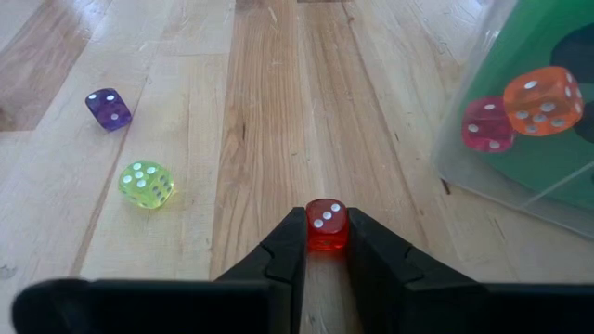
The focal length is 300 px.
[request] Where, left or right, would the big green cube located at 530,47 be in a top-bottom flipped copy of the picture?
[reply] right
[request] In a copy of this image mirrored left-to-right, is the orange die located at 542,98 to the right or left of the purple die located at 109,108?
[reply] left
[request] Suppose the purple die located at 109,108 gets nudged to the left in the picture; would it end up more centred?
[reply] no
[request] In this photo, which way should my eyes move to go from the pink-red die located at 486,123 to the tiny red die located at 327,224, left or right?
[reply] left
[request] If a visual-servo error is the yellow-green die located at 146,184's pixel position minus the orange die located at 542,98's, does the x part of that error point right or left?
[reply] left
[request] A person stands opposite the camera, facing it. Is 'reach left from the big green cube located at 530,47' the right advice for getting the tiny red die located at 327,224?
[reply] no
